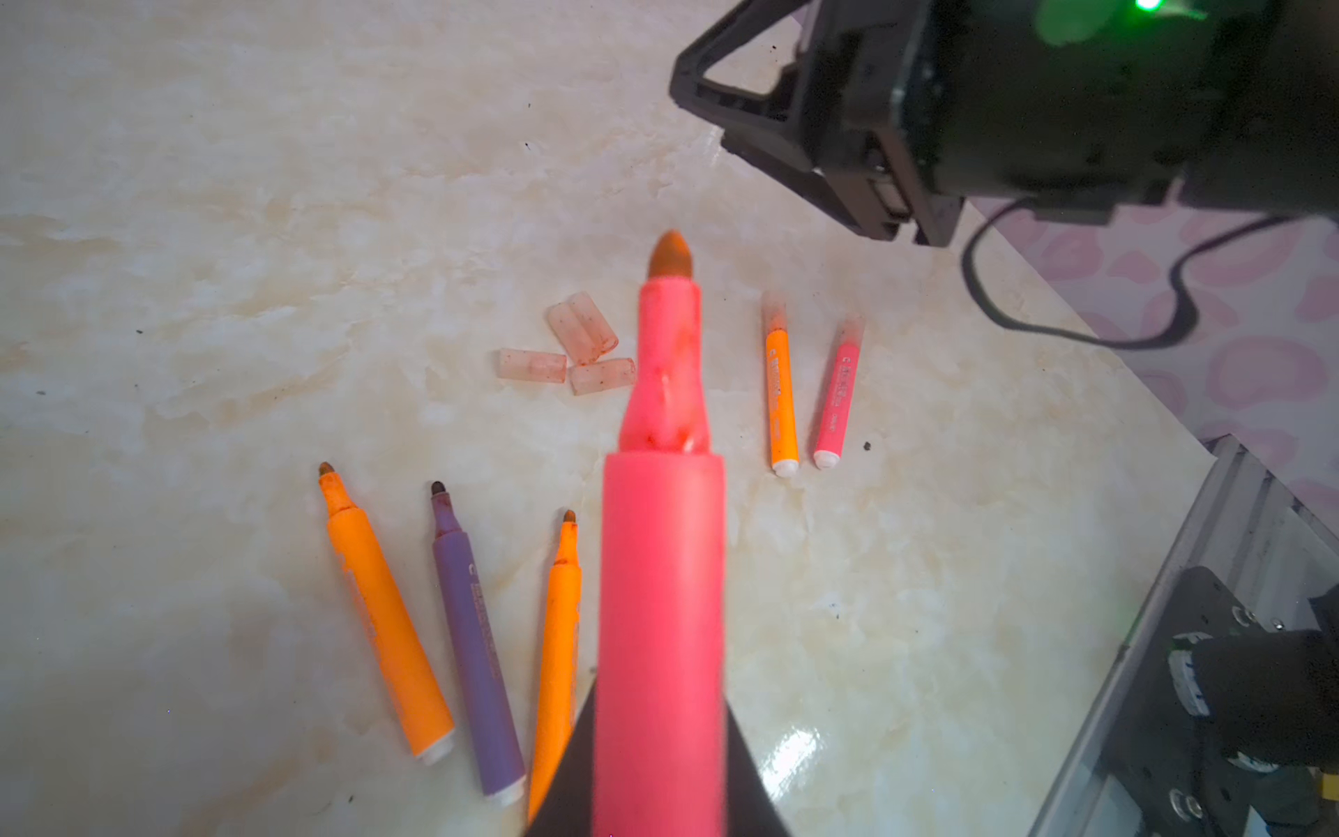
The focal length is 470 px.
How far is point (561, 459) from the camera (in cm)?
24.8
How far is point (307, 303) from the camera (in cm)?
24.6
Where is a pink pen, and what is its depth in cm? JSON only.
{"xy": [853, 329], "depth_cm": 35.7}
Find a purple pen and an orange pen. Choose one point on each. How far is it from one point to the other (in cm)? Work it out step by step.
Purple pen: at (499, 762), depth ≈ 17.4 cm
Orange pen: at (415, 695), depth ≈ 17.5 cm
Offset across the image ≈ 3.9 cm
Depth offset = 17.5 - 17.4 = 0.1 cm
Total distance = √(offset across the image² + depth offset²) = √(3.9² + 0.1²) = 3.9 cm
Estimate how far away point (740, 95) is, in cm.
15.8
